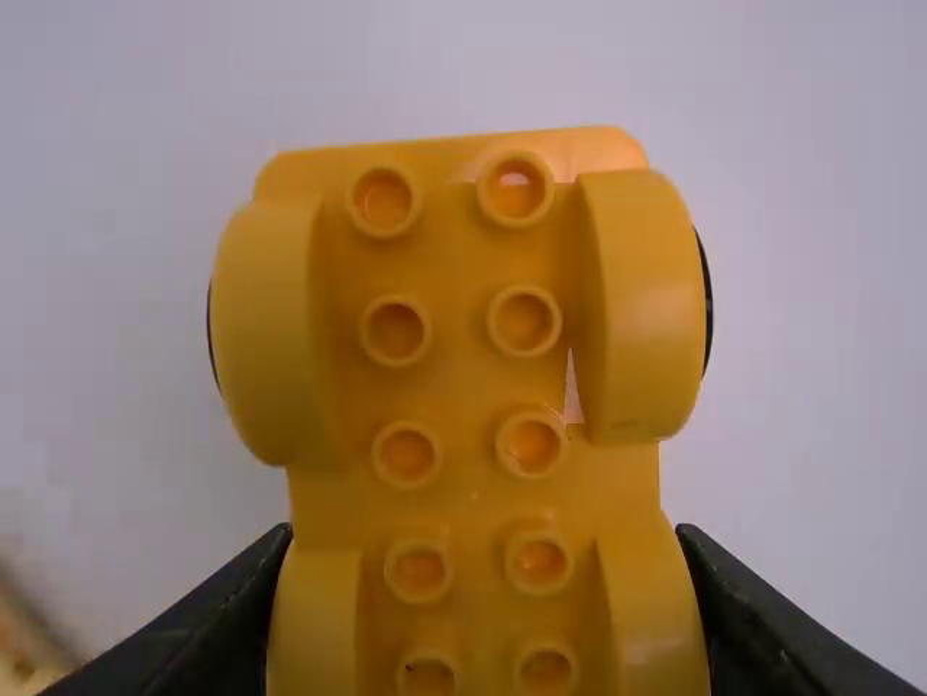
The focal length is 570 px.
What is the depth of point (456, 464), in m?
0.078
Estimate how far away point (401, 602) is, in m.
0.081
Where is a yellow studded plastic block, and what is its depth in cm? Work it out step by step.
Pixel: (410, 290)
Opposite edges: (231, 414), (690, 411)
Apparent size = √((690 − 231)² + (414 − 411)²) = 459 px
True size ≈ 6.0 cm
Depth = focal length × true size / apparent size = 570 × 6.0 / 459 = 7.5 cm
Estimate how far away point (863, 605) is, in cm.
23.6
